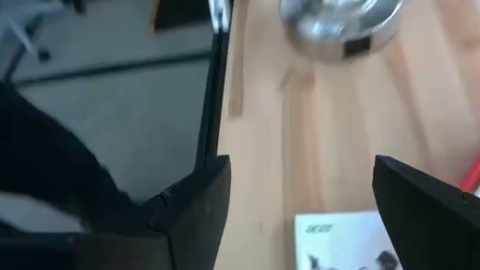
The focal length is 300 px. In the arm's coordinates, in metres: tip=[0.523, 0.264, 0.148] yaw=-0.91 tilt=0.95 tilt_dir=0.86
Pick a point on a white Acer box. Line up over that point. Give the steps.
White Acer box: at (348, 260)
Spot straight below the gripper: (341, 241)
Offset right in the image ~ 0.003 m
Offset up in the image ~ -0.012 m
Image right, in the arm's axes = (cos(yaw), sin(yaw)) = (cos(-0.91), sin(-0.91)) = (0.614, -0.790)
Image up, in the arm's axes = (-sin(yaw), cos(yaw)) = (0.790, 0.614)
Move = offset right * image right + offset up * image up = 0.003 * (0.614, -0.790) + (-0.012) * (0.790, 0.614) = (-0.008, -0.010) m
New position = tip + move = (0.523, 0.264) + (-0.008, -0.010) = (0.515, 0.254) m
Distance to move = sqrt((-0.008)**2 + (-0.010)**2) = 0.013 m
Lined up before moving (within 0.02 m)? 0.013 < 0.02, so yes
